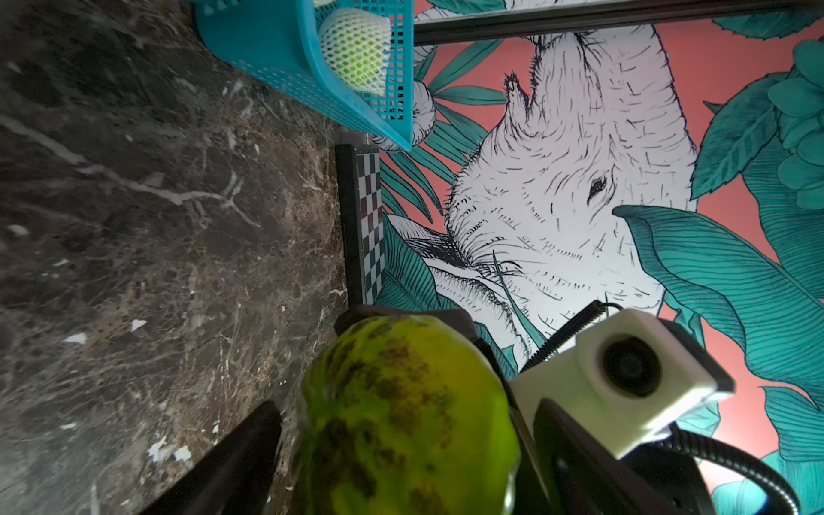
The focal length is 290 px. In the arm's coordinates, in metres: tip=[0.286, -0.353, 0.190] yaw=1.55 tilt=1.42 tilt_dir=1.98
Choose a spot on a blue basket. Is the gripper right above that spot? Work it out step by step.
Blue basket: at (262, 34)
Where the gripper would land: (6, 373)
Offset right in the image ≈ 0.077 m
Offset up in the image ≈ 0.174 m
Image right, in the arm's axes = (cos(yaw), sin(yaw)) = (cos(1.55), sin(1.55)) = (0.021, 1.000)
Image up, in the arm's axes = (-sin(yaw), cos(yaw)) = (-1.000, 0.021)
Move = offset right × image right + offset up × image up = 0.077 × (0.021, 1.000) + 0.174 × (-1.000, 0.021) = (-0.172, 0.081) m
New position = tip + move = (0.286, -0.353) + (-0.172, 0.081) = (0.114, -0.272) m
Distance to move = √((-0.172)² + 0.081²) = 0.190 m
Lined up (within 0.02 m)? 0.190 ≥ 0.02, so no
